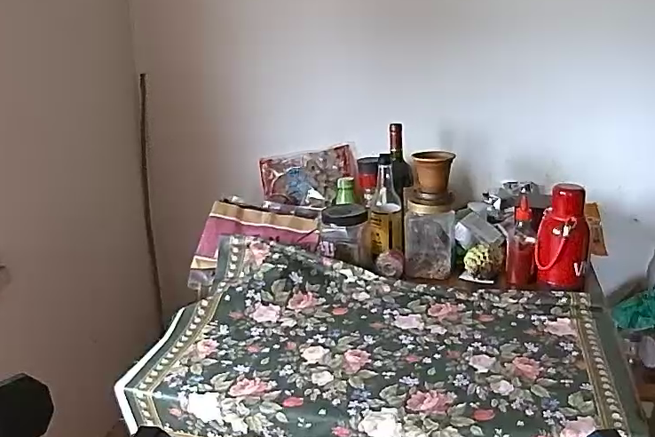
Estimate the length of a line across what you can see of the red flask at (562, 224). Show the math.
Physical size ≈ 19.3 cm
Endpoints: (562, 184), (562, 289)
Size in pixels = 289 − 184 = 105 px
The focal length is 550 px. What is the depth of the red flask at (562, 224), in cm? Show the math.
Depth = focal length × physical size / size in pixels = 550 × 19.3 / 105 = 101.1 cm
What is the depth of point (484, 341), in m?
0.85
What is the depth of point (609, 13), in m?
1.05
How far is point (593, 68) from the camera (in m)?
1.11
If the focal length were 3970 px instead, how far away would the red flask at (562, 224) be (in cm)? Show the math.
Depth = focal length × physical size / size in pixels = 3970 × 19.3 / 105 = 729.7 cm
